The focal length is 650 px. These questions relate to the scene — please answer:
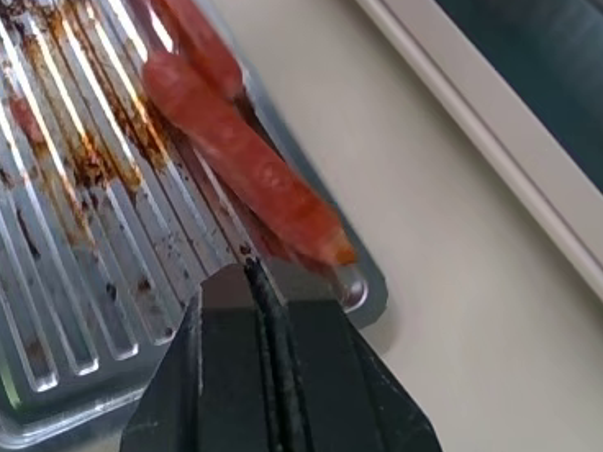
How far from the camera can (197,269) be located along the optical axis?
0.720ft

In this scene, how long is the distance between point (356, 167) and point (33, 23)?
14.6cm

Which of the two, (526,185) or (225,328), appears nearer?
(225,328)

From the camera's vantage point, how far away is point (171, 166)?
0.24m

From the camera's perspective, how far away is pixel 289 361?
71mm

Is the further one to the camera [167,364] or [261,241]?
[261,241]

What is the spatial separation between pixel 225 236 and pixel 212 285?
0.478 feet

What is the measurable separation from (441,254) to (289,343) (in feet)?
0.62

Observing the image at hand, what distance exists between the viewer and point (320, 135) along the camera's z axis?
0.902 ft

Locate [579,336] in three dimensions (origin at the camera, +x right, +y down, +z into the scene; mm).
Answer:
(100, 41, 248)

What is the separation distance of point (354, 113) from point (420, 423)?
228mm

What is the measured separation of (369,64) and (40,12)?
0.481ft

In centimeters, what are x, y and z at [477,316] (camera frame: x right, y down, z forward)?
(6.3, 3.3, 24.4)

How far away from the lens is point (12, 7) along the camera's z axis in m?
0.26

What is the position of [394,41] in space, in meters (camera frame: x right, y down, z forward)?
(0.037, -0.075, 0.271)

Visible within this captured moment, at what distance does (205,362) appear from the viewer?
2.72 inches

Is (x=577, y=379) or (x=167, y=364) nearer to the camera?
(x=167, y=364)

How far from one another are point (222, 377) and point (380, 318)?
0.17 metres

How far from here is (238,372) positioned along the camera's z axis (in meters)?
0.07

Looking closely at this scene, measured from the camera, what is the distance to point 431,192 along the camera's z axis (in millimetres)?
271

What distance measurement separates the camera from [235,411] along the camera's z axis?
0.06m
